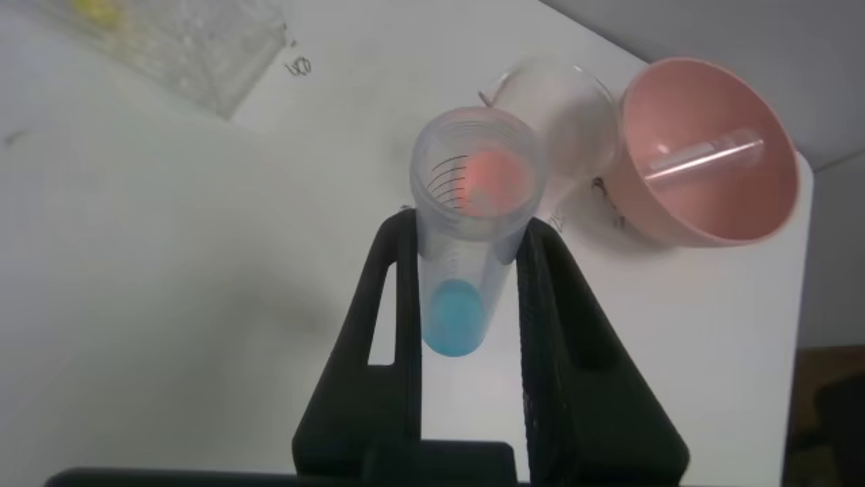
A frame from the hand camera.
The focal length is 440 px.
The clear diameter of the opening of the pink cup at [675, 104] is 5.6 inches.
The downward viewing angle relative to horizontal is 68°.
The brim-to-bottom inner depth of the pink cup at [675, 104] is 2.5 inches.
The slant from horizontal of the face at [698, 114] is 56°.
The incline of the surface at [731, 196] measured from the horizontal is 68°.
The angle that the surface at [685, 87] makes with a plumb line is 27°.
